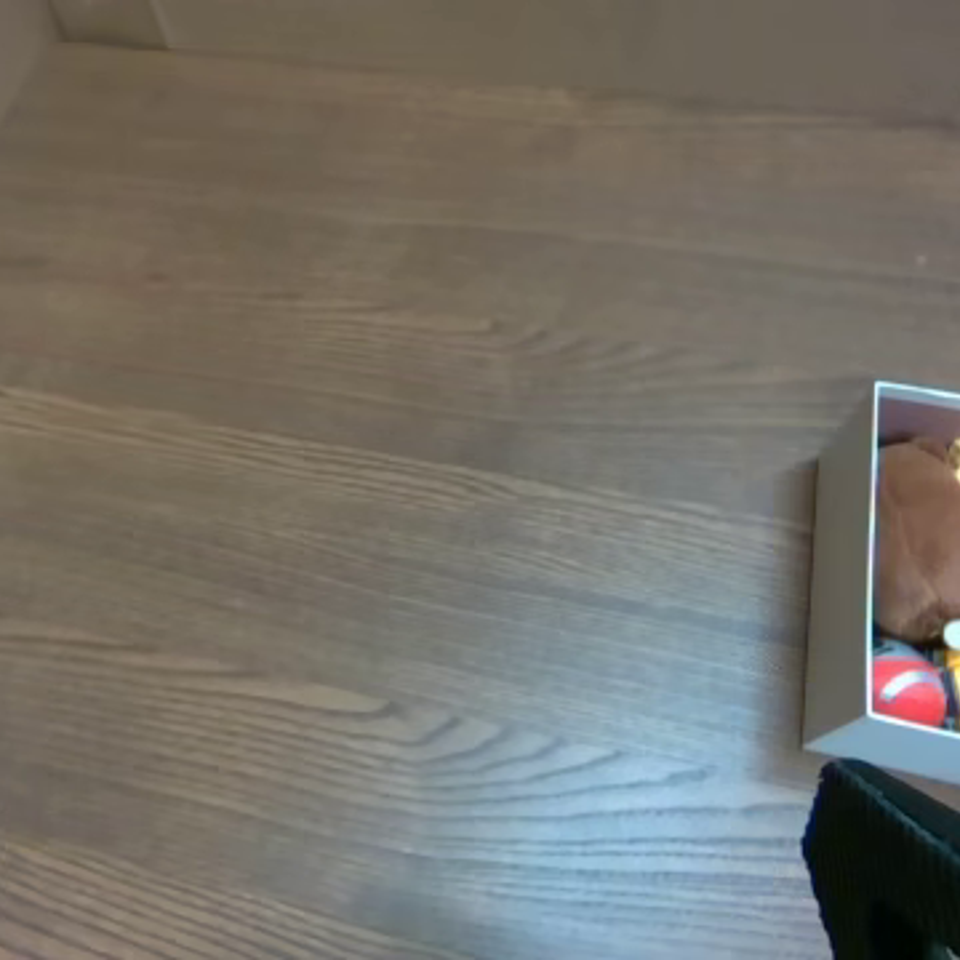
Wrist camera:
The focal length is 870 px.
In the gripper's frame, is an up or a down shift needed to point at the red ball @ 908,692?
Down.
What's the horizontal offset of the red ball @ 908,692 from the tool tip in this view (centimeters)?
26.3 cm right.
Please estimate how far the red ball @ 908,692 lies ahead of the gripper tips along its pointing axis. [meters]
Approx. 0.278 m.
